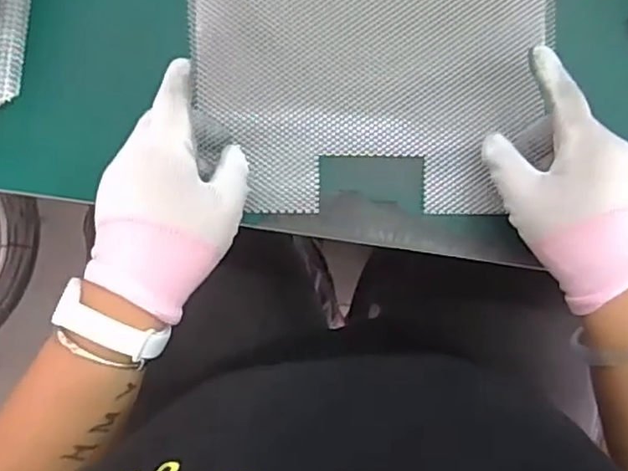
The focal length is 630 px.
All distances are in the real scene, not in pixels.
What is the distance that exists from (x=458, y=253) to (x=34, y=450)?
0.297 meters

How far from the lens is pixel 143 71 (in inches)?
17.87

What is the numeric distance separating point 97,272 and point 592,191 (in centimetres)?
29.9

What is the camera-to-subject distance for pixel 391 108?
0.459 m

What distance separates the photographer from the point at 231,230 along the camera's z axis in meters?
0.403

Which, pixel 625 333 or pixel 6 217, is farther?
pixel 6 217

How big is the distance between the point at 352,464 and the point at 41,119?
1.064 ft

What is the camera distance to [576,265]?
0.379 metres

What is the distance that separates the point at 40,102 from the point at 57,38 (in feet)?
0.150

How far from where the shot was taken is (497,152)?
41.0 centimetres

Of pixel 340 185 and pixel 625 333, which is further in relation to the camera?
pixel 340 185

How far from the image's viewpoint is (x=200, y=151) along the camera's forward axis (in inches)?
16.85

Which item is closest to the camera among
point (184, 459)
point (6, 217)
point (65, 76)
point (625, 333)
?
point (184, 459)

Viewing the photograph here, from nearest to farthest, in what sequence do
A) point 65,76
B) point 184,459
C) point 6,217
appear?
point 184,459, point 65,76, point 6,217

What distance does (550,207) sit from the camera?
38.4cm

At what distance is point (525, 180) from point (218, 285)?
0.998ft

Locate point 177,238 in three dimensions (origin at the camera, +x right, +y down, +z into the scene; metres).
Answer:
(-0.079, 0.002, 0.377)

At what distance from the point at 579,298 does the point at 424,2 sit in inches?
9.45

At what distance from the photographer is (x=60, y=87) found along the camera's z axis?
17.75 inches

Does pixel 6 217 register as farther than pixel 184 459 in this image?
Yes

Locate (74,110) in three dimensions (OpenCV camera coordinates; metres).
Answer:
(-0.164, -0.086, 0.449)

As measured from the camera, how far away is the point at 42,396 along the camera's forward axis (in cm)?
37.8

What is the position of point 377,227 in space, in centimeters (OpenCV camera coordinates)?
(4.7, -0.5, 45.6)
